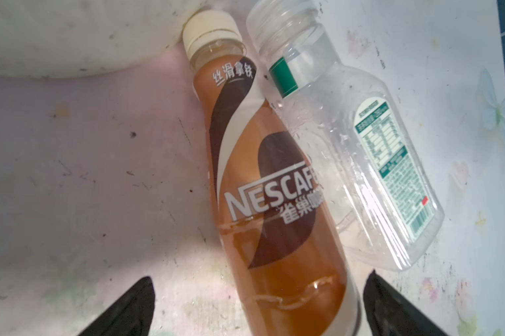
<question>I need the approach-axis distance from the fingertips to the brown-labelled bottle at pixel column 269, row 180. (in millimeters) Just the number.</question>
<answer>18</answer>
